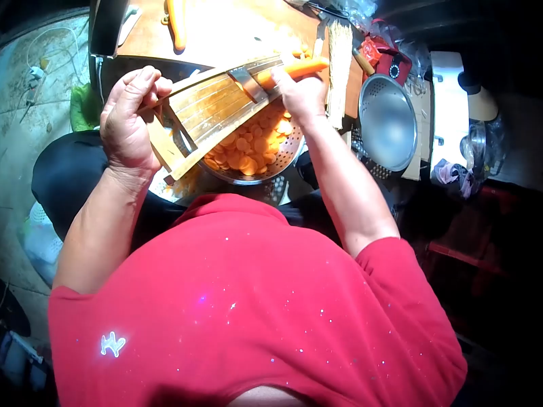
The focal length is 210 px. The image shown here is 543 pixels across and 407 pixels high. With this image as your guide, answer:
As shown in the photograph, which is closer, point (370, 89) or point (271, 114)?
point (271, 114)

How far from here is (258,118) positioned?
1.682 ft

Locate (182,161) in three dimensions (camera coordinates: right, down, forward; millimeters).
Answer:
(-96, -45, 210)

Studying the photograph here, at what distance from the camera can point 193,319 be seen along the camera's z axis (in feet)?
0.45

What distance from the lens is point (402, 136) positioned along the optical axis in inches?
28.49

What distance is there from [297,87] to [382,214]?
0.773 ft

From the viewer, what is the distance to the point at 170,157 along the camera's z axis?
0.21m

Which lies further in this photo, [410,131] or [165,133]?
[410,131]

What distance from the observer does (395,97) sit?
2.222 ft

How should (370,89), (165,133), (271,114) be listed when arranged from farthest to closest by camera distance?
(370,89)
(271,114)
(165,133)

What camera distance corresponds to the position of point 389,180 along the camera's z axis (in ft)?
2.80

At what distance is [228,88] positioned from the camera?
0.28 meters

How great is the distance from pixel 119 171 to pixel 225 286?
0.494 feet

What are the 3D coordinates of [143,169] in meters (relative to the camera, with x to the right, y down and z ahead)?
(-0.131, -0.033, 0.183)

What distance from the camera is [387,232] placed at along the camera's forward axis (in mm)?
260

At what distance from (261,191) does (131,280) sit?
0.66 meters

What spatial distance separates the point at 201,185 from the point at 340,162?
0.52 m

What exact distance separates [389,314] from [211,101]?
32.2 cm

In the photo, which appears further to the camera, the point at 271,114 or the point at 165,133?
the point at 271,114

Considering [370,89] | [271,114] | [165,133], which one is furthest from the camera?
[370,89]

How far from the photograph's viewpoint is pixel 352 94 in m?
0.57

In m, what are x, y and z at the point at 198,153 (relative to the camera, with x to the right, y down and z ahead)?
(-0.084, -0.057, 0.225)

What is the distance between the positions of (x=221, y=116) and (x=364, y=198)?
0.760 ft
